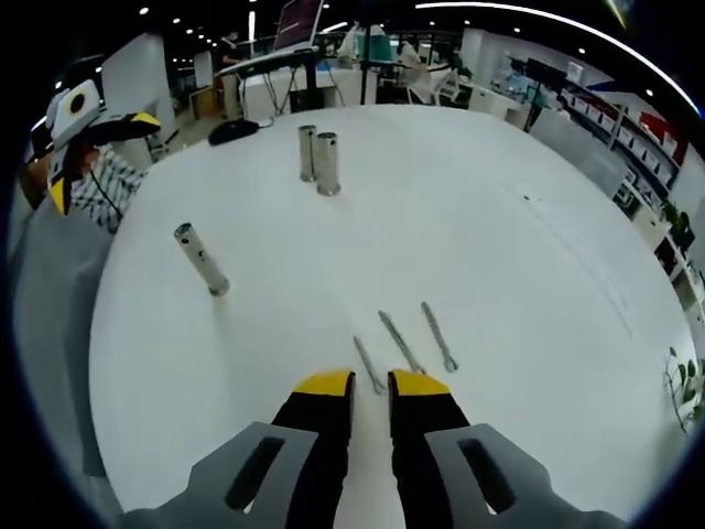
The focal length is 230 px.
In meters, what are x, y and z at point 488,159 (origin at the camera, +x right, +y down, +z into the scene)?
(0.226, -0.201, 0.349)

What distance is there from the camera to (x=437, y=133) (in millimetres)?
402

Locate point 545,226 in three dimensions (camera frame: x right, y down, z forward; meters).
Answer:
(0.240, -0.057, 0.237)

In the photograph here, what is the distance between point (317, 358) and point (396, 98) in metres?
2.381

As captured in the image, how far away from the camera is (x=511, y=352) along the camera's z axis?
0.138 metres

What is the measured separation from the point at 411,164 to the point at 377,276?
197 millimetres

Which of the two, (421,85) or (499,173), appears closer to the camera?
(499,173)

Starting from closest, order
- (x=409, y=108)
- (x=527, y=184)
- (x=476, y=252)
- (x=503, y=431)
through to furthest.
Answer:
1. (x=503, y=431)
2. (x=476, y=252)
3. (x=527, y=184)
4. (x=409, y=108)

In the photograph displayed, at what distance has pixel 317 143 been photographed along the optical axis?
0.194 m

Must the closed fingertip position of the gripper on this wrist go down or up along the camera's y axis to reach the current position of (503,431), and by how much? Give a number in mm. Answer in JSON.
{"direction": "down", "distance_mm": 42}

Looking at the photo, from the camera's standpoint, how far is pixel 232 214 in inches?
8.35

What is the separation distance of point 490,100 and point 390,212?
3421mm

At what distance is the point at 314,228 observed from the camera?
202 millimetres

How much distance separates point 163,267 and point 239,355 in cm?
13.4

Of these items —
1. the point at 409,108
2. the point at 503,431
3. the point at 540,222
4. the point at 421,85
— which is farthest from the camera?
the point at 421,85

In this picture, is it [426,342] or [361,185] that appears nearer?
[426,342]

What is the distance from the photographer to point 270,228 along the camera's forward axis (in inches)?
7.86

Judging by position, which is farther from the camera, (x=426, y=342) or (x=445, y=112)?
(x=445, y=112)

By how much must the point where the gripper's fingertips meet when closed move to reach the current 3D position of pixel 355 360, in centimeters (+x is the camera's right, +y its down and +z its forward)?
(-0.9, -0.7, 0.8)

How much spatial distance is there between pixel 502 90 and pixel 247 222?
4860 millimetres

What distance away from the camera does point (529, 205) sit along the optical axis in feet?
0.866

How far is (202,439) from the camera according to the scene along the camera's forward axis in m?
0.089

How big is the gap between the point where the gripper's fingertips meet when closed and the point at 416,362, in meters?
0.030

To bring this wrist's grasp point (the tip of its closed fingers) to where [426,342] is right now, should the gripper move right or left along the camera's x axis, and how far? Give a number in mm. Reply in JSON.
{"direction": "right", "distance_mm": 37}

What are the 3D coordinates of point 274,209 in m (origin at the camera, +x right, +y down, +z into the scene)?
(-0.089, -0.060, 0.217)

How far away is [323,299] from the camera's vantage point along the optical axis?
0.159m

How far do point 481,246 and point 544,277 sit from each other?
3.05 inches
